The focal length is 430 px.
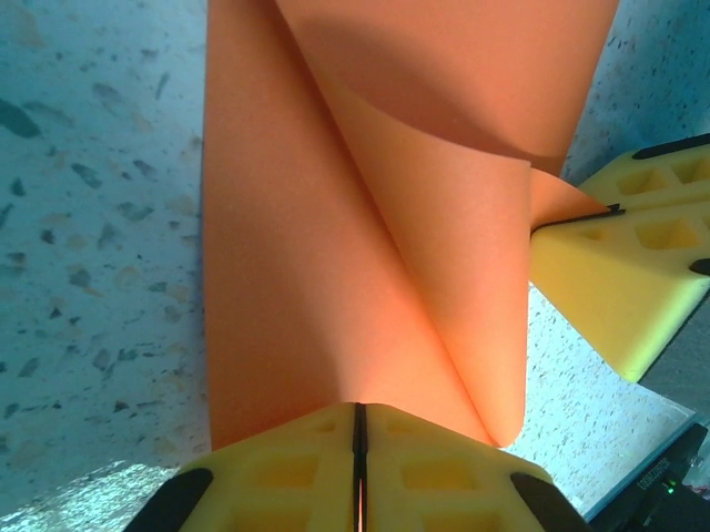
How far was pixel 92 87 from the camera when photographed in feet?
0.176

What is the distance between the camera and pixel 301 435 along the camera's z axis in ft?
0.243

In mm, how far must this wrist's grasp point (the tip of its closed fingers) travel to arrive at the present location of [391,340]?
19

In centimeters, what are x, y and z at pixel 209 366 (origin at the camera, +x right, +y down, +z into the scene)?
(-2.6, 1.8, 7.6)

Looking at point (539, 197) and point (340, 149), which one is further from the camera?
point (539, 197)

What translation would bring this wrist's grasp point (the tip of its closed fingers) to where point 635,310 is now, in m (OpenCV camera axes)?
(0.061, -0.024, 0.002)

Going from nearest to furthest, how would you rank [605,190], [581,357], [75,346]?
[75,346] < [605,190] < [581,357]

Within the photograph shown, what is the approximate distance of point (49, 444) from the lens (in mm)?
67

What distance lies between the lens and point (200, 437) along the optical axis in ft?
0.273

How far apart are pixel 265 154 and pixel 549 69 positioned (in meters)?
0.072

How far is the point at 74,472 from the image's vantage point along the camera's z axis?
0.071 meters

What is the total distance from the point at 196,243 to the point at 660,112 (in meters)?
0.151

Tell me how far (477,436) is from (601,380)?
0.343 feet

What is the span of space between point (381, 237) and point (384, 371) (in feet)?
0.108

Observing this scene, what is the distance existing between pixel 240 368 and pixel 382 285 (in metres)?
0.033

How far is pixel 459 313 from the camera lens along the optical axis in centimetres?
9.6

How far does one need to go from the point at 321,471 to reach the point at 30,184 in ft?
0.180

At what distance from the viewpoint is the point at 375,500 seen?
0.057 meters

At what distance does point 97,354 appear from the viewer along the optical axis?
0.066 meters

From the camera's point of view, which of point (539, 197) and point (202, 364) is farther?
point (539, 197)

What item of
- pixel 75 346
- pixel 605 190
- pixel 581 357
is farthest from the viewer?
pixel 581 357

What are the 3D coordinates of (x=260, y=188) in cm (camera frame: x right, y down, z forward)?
(-1.6, -1.3, 7.1)

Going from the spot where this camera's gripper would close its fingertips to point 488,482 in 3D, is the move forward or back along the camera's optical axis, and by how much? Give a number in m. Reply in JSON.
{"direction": "back", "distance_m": 0.033}

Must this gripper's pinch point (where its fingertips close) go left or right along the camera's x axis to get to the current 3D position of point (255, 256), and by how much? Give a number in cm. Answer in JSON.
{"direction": "left", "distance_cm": 1.8}

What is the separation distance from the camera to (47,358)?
0.062 metres

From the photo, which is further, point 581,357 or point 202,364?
point 581,357

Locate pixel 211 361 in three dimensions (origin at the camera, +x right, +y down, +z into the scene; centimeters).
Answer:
(-2.5, 1.7, 7.6)
